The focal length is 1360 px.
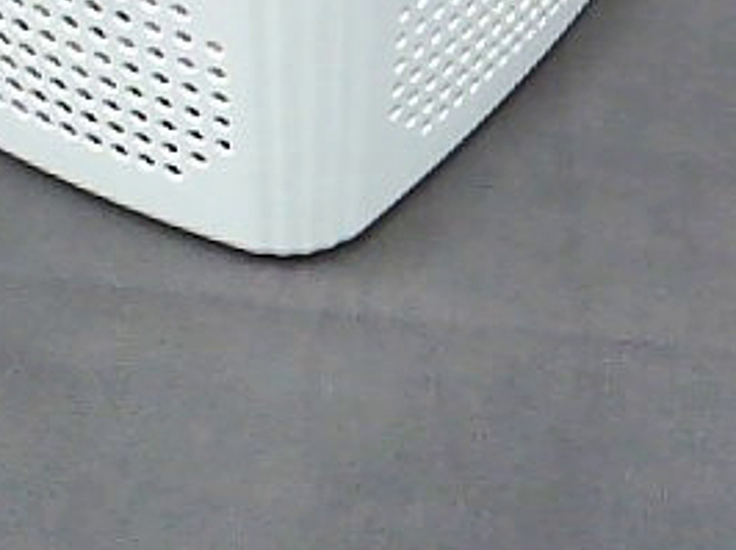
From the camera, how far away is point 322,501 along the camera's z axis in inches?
16.70

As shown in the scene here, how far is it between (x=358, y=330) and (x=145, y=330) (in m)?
0.072

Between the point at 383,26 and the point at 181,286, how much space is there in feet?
0.401

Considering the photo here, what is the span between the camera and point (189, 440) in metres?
0.439

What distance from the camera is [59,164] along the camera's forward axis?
49.6 centimetres

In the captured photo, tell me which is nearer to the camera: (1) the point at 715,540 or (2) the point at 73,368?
(1) the point at 715,540

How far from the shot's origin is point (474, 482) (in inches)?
16.96

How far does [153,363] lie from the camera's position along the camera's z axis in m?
0.459

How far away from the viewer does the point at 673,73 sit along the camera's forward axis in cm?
57.7

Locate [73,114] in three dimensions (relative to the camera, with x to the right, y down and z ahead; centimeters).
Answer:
(-9.9, -5.4, 47.1)

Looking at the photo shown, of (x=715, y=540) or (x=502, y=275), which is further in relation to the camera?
(x=502, y=275)

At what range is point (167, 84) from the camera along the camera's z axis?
435mm

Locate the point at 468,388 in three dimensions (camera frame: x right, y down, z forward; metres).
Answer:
(0.034, 0.038, 0.457)

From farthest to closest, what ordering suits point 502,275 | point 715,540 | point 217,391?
point 502,275 → point 217,391 → point 715,540

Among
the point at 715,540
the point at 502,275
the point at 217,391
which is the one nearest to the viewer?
the point at 715,540

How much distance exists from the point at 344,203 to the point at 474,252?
0.186 feet

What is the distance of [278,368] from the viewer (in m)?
0.460

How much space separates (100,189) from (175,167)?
4.3 cm

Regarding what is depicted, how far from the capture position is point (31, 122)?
1.598ft

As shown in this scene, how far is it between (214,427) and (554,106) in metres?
0.208

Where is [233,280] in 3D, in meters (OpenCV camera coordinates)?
(-0.047, 0.002, 0.486)

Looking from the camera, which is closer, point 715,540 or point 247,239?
point 715,540

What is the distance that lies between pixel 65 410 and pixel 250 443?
60 millimetres
